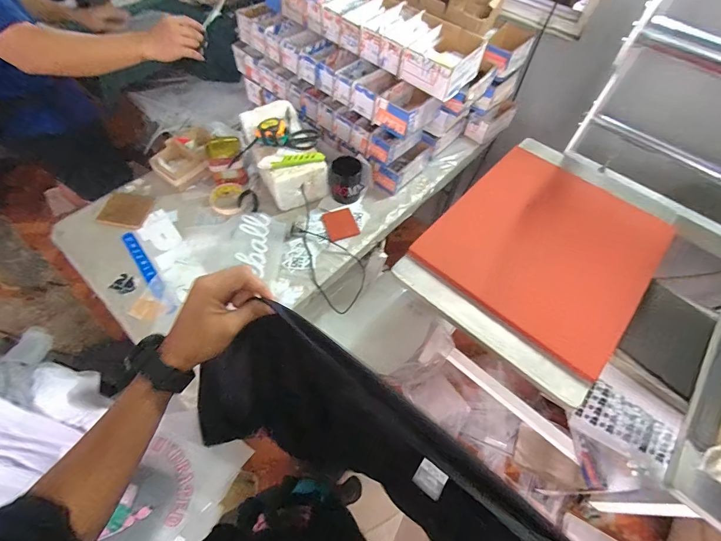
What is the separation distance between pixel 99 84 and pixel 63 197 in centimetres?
87.0

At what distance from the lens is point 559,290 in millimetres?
677

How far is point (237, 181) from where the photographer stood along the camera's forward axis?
94.9 cm

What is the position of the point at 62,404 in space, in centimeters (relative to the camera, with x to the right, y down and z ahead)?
(-64.3, 28.8, 75.3)

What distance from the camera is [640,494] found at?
98.3 cm

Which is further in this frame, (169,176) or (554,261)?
(169,176)

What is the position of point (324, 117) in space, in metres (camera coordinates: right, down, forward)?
(-0.097, -0.411, 0.942)

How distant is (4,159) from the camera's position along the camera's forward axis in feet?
4.825

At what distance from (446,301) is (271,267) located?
40.9 centimetres

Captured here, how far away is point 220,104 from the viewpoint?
1235 millimetres

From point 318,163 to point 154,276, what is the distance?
0.468 meters

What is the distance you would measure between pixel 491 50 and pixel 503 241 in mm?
578

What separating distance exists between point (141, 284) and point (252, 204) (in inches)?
13.03

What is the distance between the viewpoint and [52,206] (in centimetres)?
178.7

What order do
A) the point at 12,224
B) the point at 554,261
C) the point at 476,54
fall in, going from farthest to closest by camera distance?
1. the point at 12,224
2. the point at 476,54
3. the point at 554,261

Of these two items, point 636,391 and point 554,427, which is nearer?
point 636,391

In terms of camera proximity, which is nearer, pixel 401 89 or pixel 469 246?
pixel 469 246

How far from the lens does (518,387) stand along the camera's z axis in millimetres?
1385

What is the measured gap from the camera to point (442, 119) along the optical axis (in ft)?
3.159

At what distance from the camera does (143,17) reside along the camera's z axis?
1.355 meters

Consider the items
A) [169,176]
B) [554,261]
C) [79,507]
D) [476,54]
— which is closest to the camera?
[79,507]

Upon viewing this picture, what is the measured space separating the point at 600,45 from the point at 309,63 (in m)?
0.772

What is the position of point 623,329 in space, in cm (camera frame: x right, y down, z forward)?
(47.2, 10.6, 62.8)
